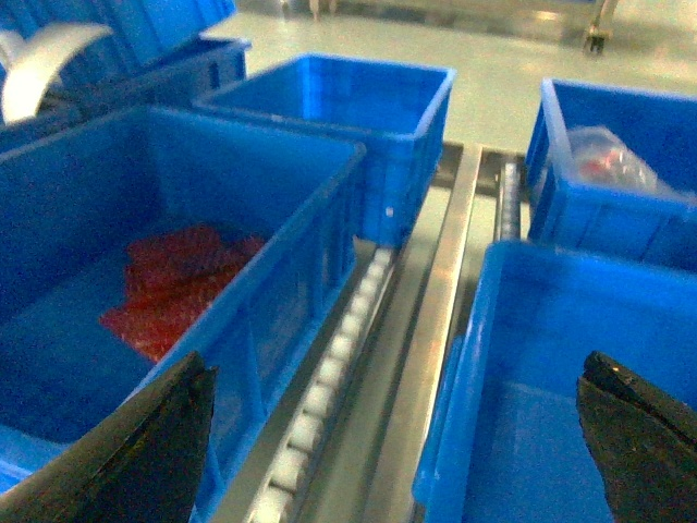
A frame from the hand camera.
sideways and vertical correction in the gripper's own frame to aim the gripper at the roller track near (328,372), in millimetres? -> left by 39, down by 247
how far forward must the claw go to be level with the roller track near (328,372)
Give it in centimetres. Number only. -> 25.9
